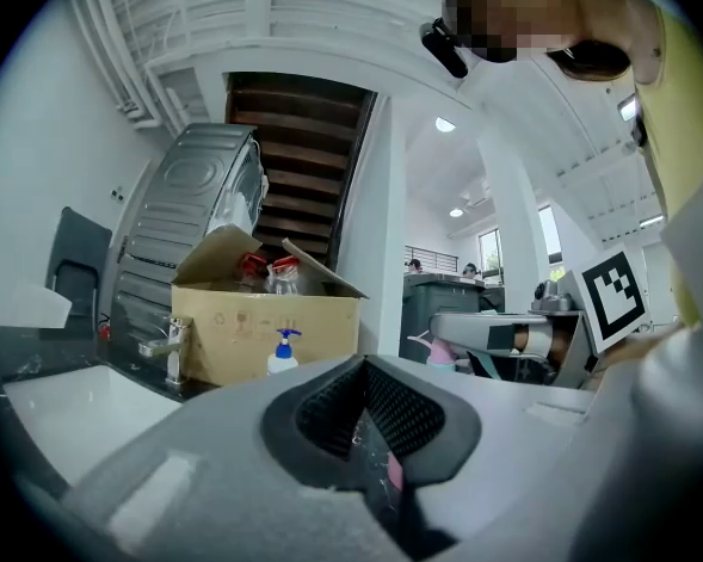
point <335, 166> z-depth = 150.9cm
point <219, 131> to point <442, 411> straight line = 131.5cm
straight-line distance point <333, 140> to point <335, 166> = 24.3cm
